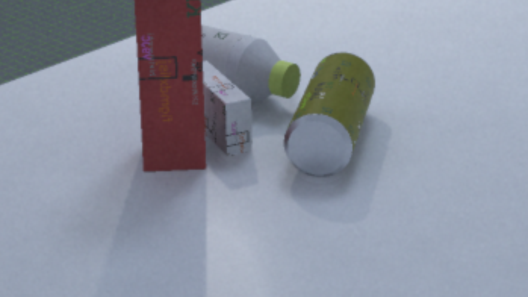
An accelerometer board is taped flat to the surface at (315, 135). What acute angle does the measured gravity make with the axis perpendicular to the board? Approximately 90°
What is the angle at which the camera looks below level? Approximately 26°
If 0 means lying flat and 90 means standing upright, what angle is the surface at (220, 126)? Approximately 90°
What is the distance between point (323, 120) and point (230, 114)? Approximately 83mm
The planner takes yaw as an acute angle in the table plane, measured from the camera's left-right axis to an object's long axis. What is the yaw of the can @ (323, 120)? Approximately 78°
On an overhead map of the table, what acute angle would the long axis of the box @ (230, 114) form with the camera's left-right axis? Approximately 65°
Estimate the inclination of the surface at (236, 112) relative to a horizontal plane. Approximately 90°
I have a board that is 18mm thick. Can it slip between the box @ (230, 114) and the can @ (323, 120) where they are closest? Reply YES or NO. YES
